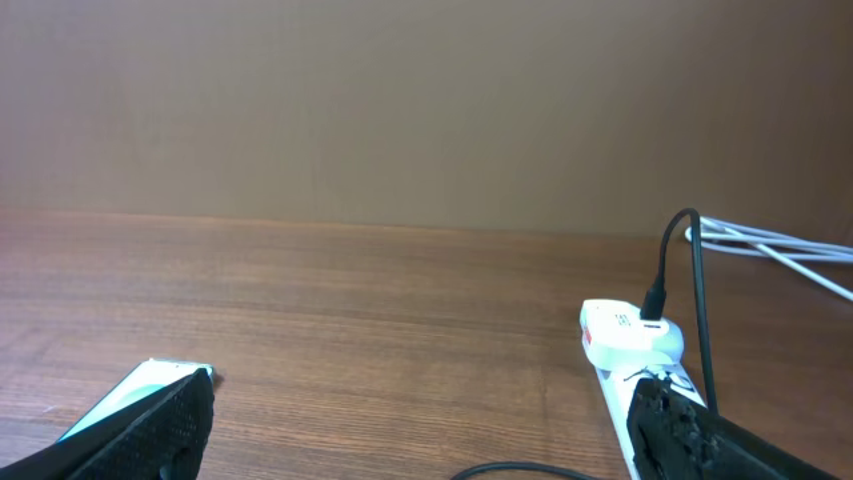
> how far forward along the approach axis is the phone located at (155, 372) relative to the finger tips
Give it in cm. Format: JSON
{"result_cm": 20.1}
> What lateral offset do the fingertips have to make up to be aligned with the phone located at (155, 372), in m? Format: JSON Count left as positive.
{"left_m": 0.221}
